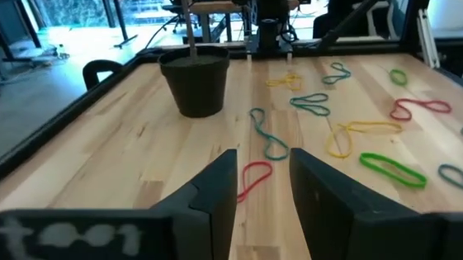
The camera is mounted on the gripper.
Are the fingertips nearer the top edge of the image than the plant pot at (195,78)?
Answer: No.
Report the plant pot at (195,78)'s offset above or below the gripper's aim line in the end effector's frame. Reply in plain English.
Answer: Move the gripper 3.5 cm down.
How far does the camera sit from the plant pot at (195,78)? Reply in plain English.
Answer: 41.7 cm from the camera.
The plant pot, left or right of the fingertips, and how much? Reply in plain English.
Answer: 8.4 cm to the left, more or less.
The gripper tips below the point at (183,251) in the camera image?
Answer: No.
